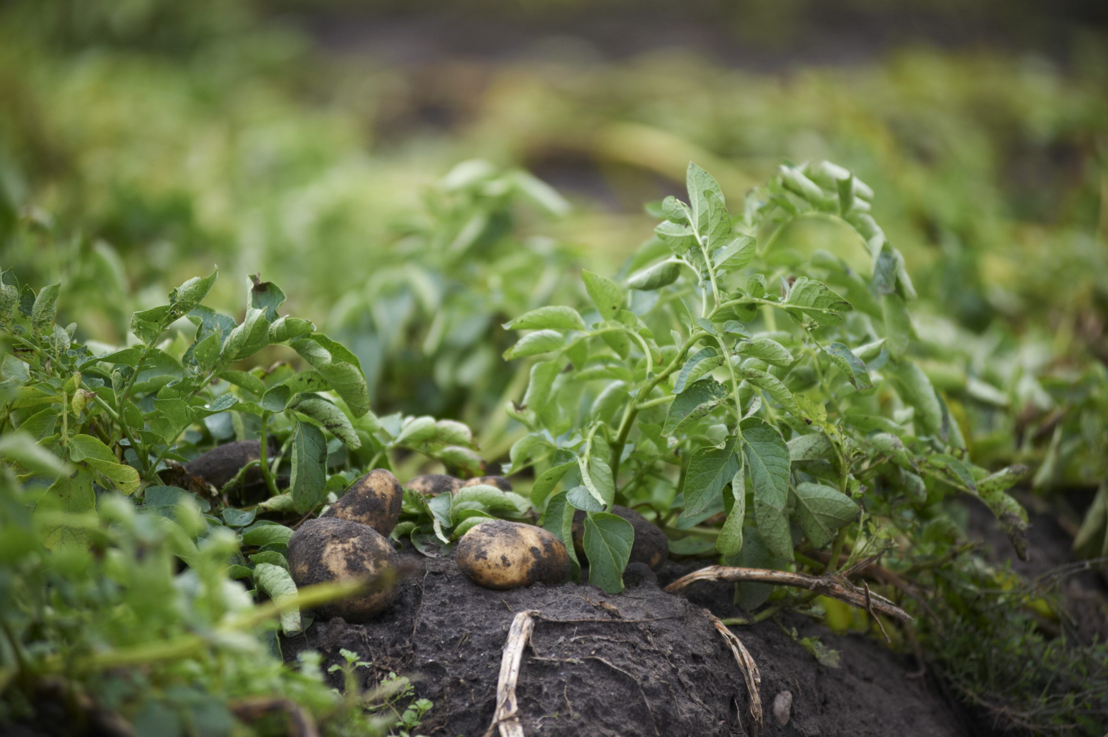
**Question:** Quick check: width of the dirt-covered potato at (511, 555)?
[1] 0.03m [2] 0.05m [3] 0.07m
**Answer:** 2

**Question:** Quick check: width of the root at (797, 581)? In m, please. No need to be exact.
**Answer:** 0.01m

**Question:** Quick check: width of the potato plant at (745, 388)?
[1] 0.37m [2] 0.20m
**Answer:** 1

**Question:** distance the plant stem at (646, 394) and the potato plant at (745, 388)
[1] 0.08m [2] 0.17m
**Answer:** 1

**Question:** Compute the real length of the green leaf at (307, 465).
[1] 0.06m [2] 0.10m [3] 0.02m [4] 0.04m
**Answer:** 1

